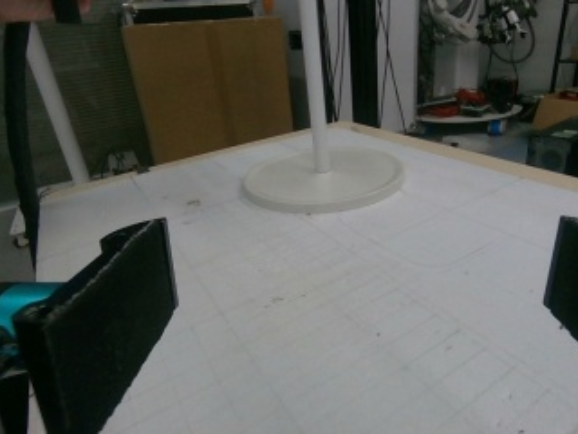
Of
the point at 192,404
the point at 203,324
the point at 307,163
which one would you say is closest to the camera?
the point at 192,404

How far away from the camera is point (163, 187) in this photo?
570mm

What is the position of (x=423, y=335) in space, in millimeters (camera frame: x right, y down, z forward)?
(87, 76, 247)

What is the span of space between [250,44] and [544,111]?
74.95 inches

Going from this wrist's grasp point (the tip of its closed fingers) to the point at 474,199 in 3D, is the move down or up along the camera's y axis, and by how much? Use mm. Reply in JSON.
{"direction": "up", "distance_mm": 25}

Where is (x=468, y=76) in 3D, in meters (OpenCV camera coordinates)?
(1.502, -1.170, 3.164)

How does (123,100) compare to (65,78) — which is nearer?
(65,78)

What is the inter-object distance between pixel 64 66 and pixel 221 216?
2414mm

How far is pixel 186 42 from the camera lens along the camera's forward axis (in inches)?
75.39

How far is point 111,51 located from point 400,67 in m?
1.71

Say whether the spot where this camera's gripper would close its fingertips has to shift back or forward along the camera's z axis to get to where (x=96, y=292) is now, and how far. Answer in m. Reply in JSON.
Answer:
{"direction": "back", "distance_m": 0.045}

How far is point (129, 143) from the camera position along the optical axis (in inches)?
102.76

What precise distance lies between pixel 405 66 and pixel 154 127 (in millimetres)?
1353

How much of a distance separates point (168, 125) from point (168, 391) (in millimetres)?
1942

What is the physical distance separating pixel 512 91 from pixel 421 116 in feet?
2.63

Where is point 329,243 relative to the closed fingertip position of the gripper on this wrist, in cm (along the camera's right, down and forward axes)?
(2.2, 1.8, 25.7)

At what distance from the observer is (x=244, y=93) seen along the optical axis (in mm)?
2106

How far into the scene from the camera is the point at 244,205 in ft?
1.56

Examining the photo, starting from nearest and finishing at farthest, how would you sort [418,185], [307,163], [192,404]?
[192,404] → [418,185] → [307,163]

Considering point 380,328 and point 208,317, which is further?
point 208,317

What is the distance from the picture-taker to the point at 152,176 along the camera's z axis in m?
0.62

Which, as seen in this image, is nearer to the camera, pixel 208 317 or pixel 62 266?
pixel 208 317

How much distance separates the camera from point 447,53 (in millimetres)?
3090

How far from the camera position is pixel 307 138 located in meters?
0.72

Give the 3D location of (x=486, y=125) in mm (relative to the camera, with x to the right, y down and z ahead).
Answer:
(1534, -708, 2929)

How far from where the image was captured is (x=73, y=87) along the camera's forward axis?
7.885 feet

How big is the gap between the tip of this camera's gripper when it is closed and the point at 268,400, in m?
0.15
